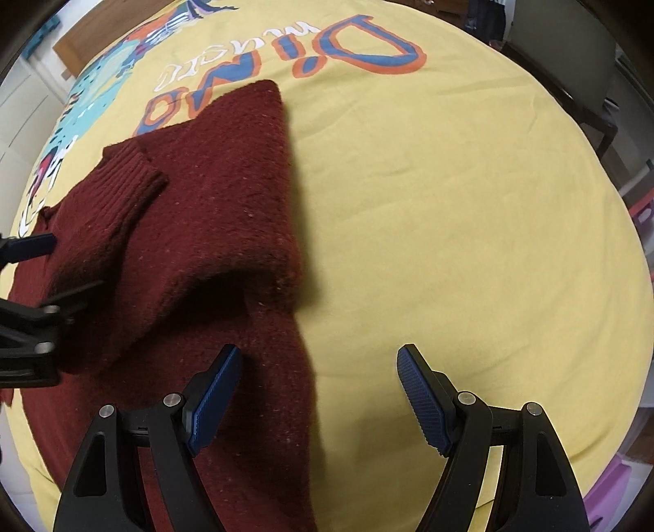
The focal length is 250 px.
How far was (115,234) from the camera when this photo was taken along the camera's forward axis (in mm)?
133

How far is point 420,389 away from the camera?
3.30 inches

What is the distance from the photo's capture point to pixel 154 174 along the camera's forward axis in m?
0.145

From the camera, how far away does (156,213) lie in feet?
0.463

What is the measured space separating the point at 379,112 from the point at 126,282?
218 mm

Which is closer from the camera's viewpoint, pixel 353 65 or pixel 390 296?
pixel 390 296

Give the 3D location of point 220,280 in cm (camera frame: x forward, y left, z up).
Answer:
(13.1, 5.6, 0.0)

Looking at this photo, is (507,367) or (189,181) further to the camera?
(189,181)

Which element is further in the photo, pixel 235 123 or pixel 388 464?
pixel 235 123

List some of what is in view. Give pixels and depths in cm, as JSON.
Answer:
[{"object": "folded-over sleeve", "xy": [121, 181], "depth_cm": 15.2}]

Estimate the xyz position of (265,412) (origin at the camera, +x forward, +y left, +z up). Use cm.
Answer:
(11.1, 2.8, -6.5)

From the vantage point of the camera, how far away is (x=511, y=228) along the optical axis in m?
0.127

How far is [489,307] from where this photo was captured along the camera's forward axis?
0.390 feet

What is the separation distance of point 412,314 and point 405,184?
0.256 feet

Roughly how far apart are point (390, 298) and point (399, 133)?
0.118 m

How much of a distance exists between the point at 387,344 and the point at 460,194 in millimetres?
103

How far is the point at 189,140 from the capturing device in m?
0.150

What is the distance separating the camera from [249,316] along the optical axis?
4.94 inches
